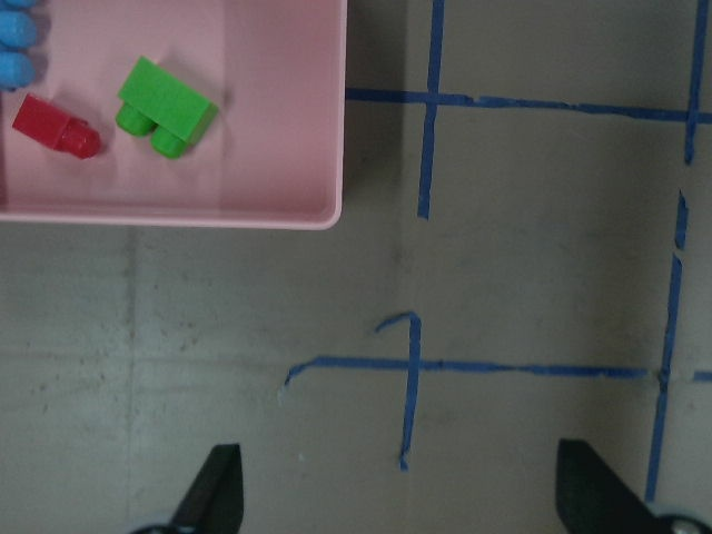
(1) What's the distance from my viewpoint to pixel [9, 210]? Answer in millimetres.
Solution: 442 millimetres
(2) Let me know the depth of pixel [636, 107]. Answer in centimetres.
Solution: 45.5 centimetres
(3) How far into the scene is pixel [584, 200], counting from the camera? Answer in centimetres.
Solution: 46.1 centimetres
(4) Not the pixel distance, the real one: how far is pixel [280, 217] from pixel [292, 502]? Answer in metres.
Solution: 0.264 metres
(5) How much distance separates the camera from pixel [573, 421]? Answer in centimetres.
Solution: 48.4 centimetres
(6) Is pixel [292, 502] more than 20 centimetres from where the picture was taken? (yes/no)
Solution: yes
